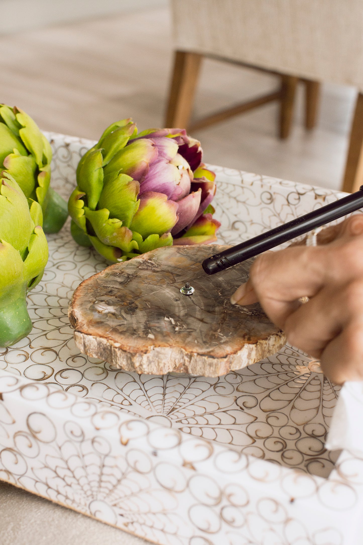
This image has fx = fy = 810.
**What's the camera's distance to the artichoke stem near x=54, y=212?**
Somewhere near 61.5 centimeters.

**What's the camera's distance to the artichoke leaf near x=36, y=255?**
Somewhere near 50.0 centimeters.

**What's the camera's distance to the petrified wood slab?**
Somewhere near 47.1 centimeters.

**What's the camera's distance to the green artichoke near x=142, y=193?**
Somewhere near 53.1 centimeters.

**What's the camera's distance to the surface at x=270, y=411?**
Somewhere near 47.7 centimeters.

**What's the camera's distance to the surface at x=230, y=439?**
Somewhere near 45.5 centimeters.

